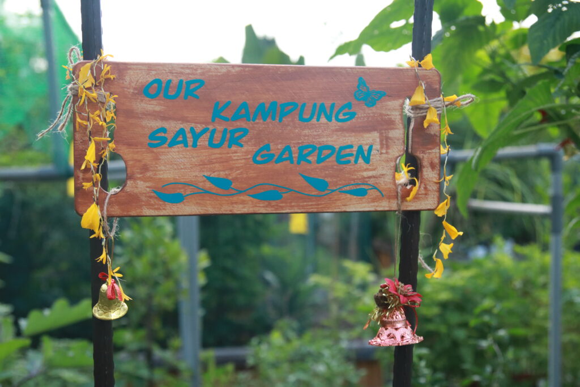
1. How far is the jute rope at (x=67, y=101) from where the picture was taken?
As far as I can tell, the jute rope at (x=67, y=101) is 99.1 cm from the camera.
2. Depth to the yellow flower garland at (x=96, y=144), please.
From the lens, the yellow flower garland at (x=96, y=144) is about 95.2 cm away.
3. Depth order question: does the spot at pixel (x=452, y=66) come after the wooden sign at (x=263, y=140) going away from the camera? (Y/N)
Y
